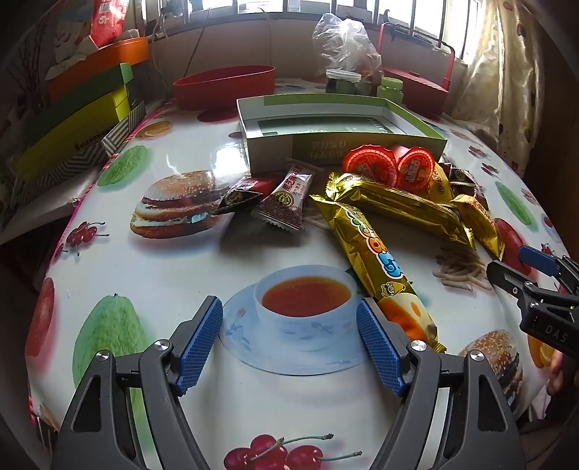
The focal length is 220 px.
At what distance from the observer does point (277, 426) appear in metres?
0.083

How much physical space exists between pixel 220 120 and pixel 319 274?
28.3 centimetres

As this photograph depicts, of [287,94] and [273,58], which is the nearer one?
[287,94]

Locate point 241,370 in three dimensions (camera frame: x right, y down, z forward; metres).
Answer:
(-0.024, 0.066, 0.101)

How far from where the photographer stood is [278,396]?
0.306 ft

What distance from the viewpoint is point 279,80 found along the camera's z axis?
484 mm

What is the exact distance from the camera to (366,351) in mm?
107

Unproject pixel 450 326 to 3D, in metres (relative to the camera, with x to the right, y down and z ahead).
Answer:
(0.108, 0.056, 0.112)

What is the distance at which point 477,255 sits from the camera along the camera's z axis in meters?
0.146

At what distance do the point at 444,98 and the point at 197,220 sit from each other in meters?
0.648

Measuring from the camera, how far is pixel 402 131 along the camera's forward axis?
0.282 meters

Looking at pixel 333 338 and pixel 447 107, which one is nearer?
pixel 333 338

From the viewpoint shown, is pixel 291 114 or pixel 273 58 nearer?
pixel 291 114

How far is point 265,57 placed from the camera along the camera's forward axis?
18.34 inches

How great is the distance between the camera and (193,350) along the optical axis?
2.94 inches

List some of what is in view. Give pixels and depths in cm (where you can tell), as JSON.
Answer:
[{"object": "red-and-black sachet", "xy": [245, 191], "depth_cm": 14.8}, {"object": "white patterned bar", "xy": [287, 202], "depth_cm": 15.4}, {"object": "red bowl", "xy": [224, 86], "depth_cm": 29.6}, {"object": "clear plastic bag", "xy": [343, 43]}]

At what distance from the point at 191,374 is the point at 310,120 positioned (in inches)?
12.33

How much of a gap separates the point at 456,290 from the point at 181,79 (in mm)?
583
